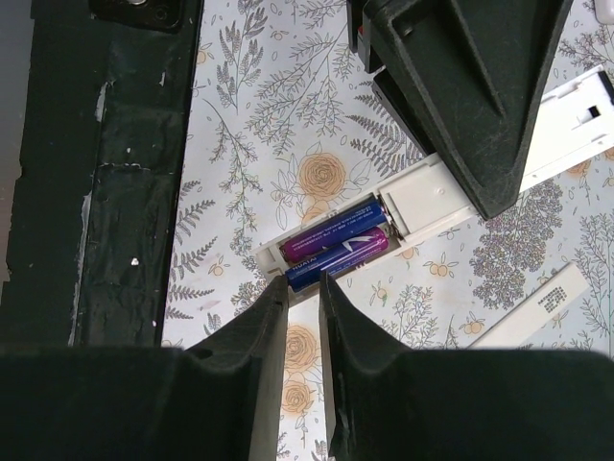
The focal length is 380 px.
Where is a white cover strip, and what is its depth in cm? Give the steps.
Pixel: (542, 307)
Opposite edges: (520, 304), (540, 328)
Size in pixels = √((540 − 520)² + (328 − 304)²) = 31 px
Actual size ≈ 2.8 cm
Distance from the camera = focal length × actual size ÷ size in pixels = 380 × 2.8 ÷ 31 = 34.3 cm
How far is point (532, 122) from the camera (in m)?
0.131
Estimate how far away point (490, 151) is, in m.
0.135
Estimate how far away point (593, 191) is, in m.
0.348
